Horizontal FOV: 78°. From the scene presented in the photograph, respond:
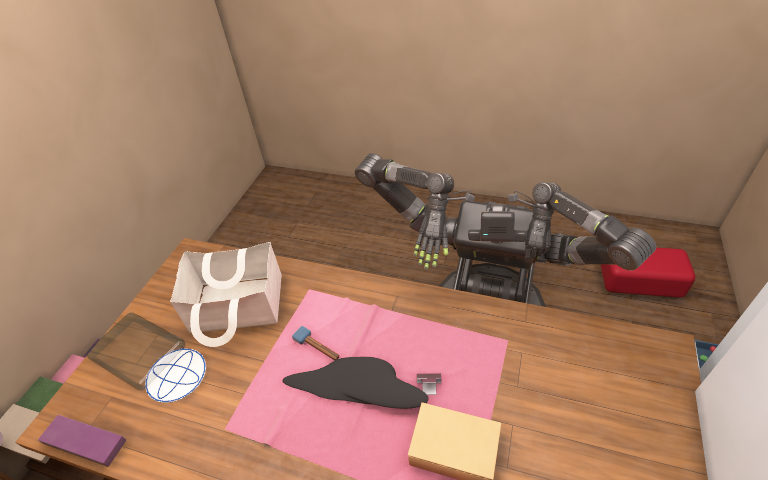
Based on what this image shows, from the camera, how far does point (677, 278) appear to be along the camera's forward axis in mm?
2375

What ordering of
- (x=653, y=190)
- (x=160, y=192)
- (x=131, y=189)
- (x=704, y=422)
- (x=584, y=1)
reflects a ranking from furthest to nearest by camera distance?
(x=653, y=190) > (x=160, y=192) > (x=131, y=189) > (x=584, y=1) > (x=704, y=422)

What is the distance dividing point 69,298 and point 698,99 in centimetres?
312.5

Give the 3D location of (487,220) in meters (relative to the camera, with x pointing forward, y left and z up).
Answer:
(1.459, -0.316, 0.060)

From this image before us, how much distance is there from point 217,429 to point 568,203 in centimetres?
124.1

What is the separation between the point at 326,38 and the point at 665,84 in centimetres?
179.6

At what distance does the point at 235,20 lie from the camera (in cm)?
281.9

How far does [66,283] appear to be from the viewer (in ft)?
6.97

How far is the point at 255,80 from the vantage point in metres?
3.08

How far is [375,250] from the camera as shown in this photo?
9.471ft

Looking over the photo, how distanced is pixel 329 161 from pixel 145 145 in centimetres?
126.1

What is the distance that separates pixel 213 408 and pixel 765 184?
268.3cm

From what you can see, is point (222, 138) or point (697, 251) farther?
point (222, 138)

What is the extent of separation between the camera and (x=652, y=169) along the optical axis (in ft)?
8.82

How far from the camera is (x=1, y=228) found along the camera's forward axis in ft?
5.96

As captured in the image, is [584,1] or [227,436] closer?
[227,436]

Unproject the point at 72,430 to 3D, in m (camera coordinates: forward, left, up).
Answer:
(1.397, 0.911, -0.557)

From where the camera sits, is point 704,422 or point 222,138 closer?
point 704,422

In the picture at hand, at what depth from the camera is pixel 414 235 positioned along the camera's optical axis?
9.688 ft

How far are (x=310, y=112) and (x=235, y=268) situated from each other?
1.66m

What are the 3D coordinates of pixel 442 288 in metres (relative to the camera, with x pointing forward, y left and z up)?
(1.707, -0.209, -0.173)

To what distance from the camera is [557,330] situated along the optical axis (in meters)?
1.55

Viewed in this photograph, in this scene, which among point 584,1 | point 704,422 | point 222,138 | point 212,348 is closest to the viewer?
point 704,422
